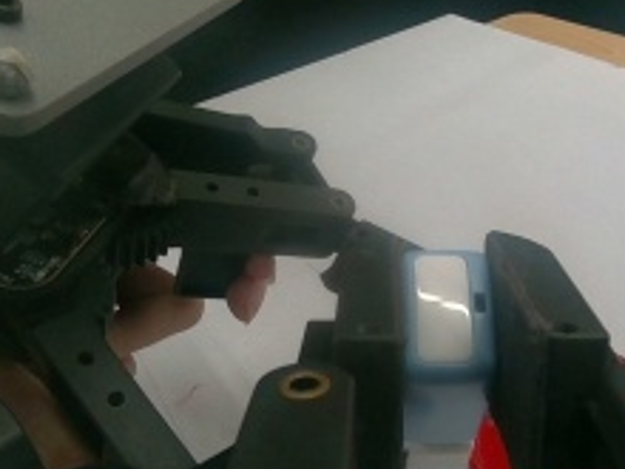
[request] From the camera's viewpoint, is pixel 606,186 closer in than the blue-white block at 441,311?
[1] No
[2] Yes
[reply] [1] No
